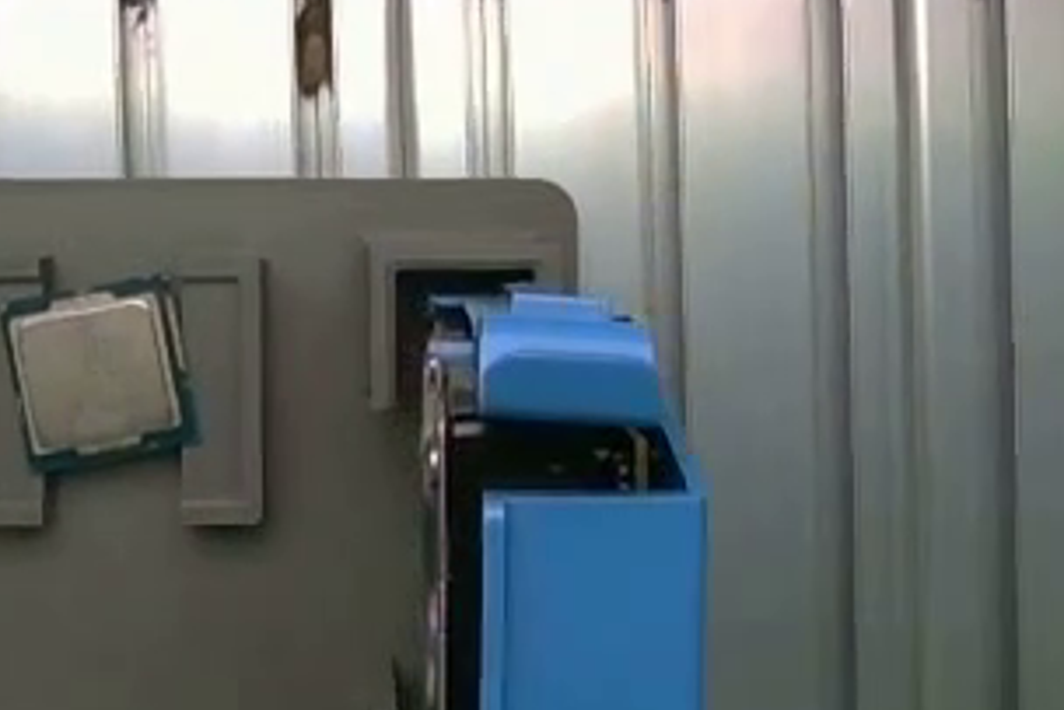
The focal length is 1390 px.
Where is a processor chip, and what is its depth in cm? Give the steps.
Location: (99, 372)
Edge pixels: (85, 295), (115, 457)
Size in the image = sqrt((115 - 85)^2 + (457 - 295)^2) = 165 px
Actual size: about 3.6 cm
Depth = focal length * actual size / size in the image = 1390 * 3.6 / 165 = 30.3 cm
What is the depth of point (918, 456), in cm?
33.0
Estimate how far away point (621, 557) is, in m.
0.12
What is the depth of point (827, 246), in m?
0.33
